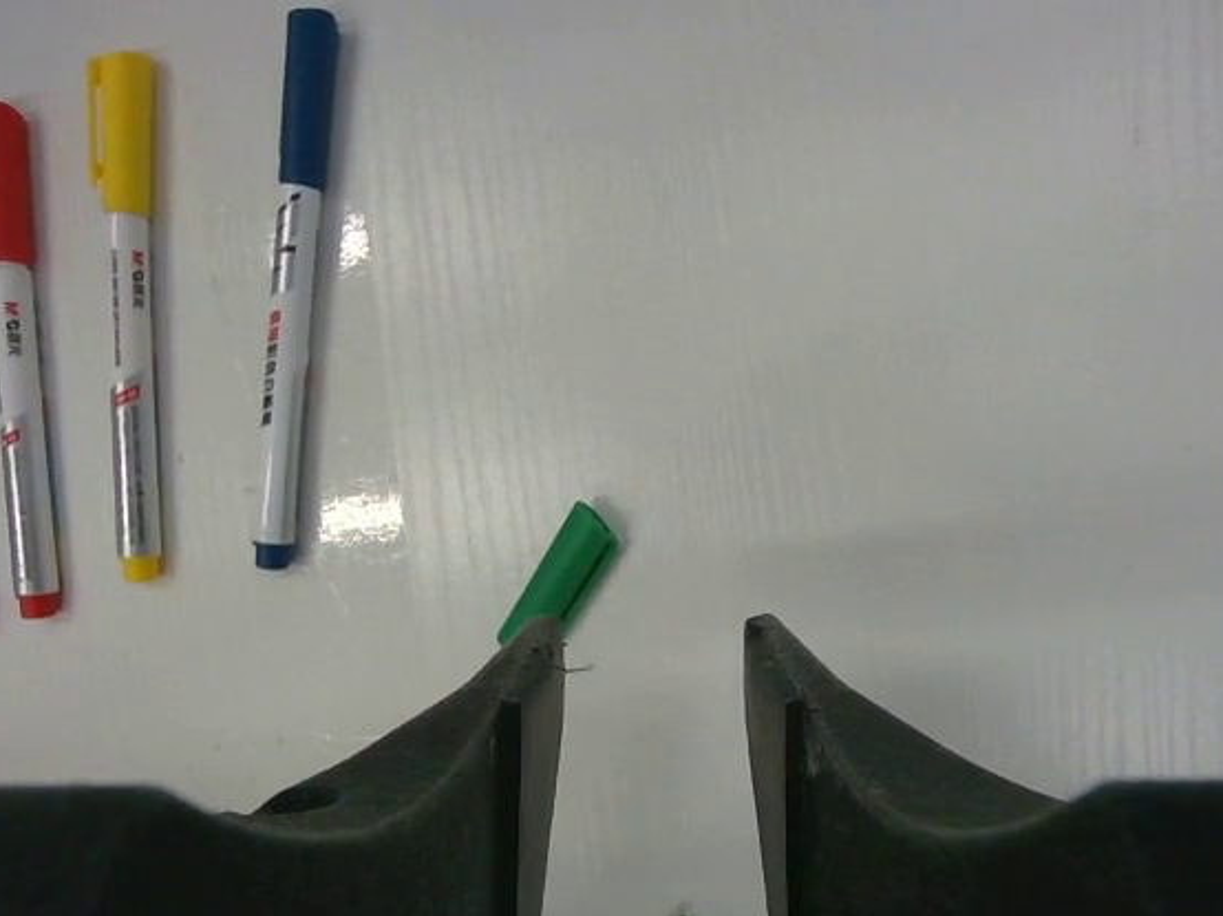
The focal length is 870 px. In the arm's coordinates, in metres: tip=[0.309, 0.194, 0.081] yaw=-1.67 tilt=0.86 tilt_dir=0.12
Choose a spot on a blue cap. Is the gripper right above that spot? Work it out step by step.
Blue cap: pixel (314, 38)
Where the gripper would land: (719, 589)
Gap right in the image ≈ -0.098 m
Gap up in the image ≈ 0.136 m
Image right, in the arm's axes = (cos(yaw), sin(yaw)) = (cos(-1.67), sin(-1.67)) = (-0.099, -0.995)
Image up, in the arm's axes = (-sin(yaw), cos(yaw)) = (0.995, -0.099)
Move = gap right × image right + gap up × image up = -0.098 × (-0.099, -0.995) + 0.136 × (0.995, -0.099) = (0.145, 0.084) m
New position = tip + move = (0.309, 0.194) + (0.145, 0.084) = (0.454, 0.278) m
Distance to move = √(0.145² + 0.084²) = 0.168 m
Lined up (within 0.02 m)? 0.168 ≥ 0.02, so no
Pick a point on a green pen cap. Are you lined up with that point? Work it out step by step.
Green pen cap: pixel (583, 550)
Where the gripper would land: (719, 589)
Gap right in the image ≈ -0.031 m
Gap up in the image ≈ 0.010 m
Image right, in the arm's axes = (cos(yaw), sin(yaw)) = (cos(-1.67), sin(-1.67)) = (-0.099, -0.995)
Image up, in the arm's axes = (-sin(yaw), cos(yaw)) = (0.995, -0.099)
Move = gap right × image right + gap up × image up = -0.031 × (-0.099, -0.995) + 0.010 × (0.995, -0.099) = (0.013, 0.030) m
New position = tip + move = (0.309, 0.194) + (0.013, 0.030) = (0.322, 0.224) m
Distance to move = √(0.013² + 0.030²) = 0.033 m
Lined up (within 0.02 m)? 0.033 ≥ 0.02, so no
